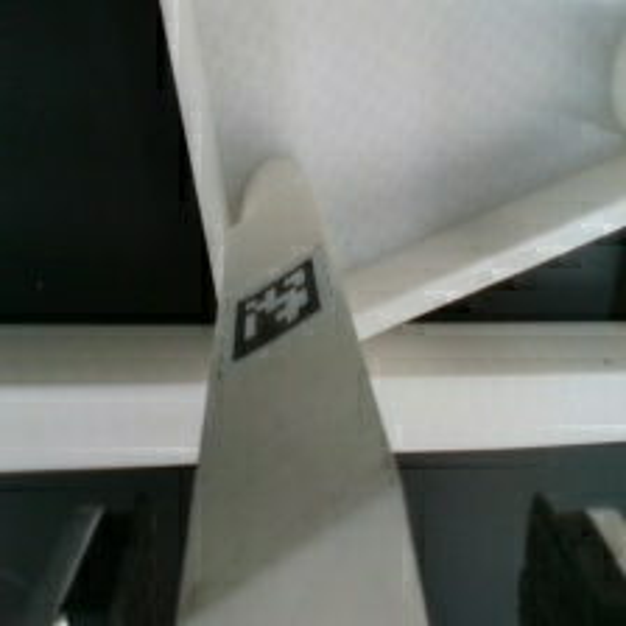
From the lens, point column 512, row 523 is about 0.24 m away.
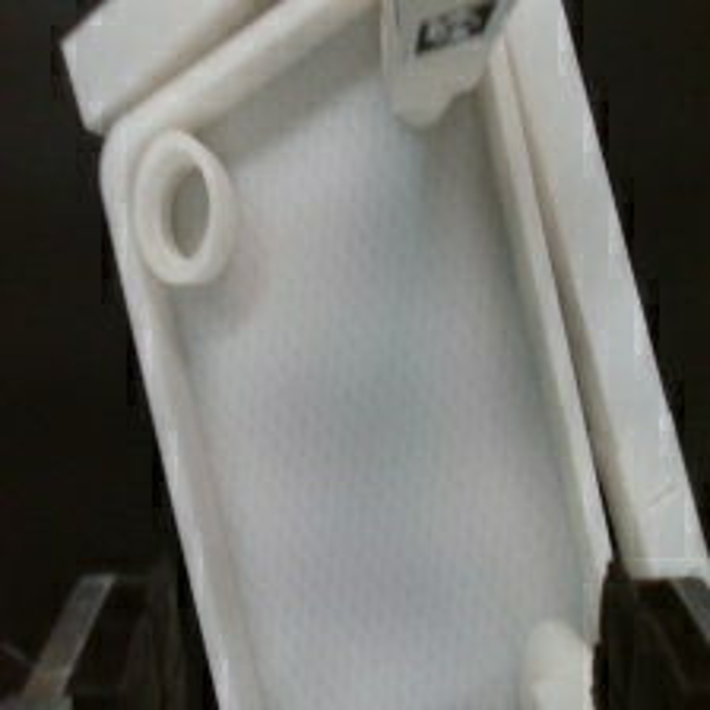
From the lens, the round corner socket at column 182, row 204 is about 0.21 m away.
